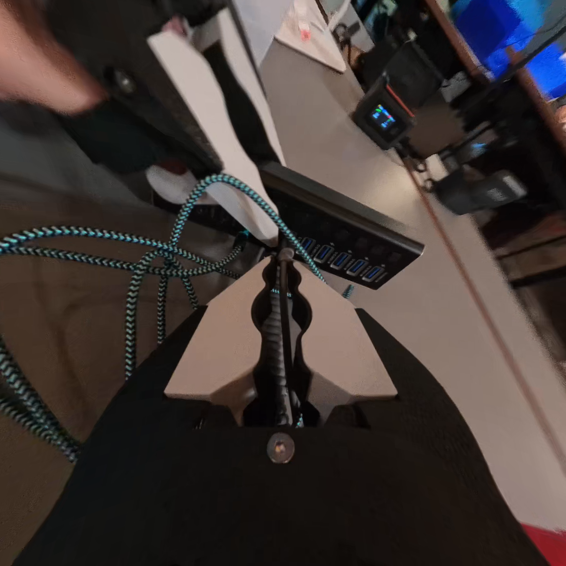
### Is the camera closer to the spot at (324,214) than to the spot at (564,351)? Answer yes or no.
Yes.

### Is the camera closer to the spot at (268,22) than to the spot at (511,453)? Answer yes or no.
Yes.

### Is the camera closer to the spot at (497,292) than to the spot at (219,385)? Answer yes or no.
No.

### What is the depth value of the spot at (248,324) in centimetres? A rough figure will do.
9 cm or so.

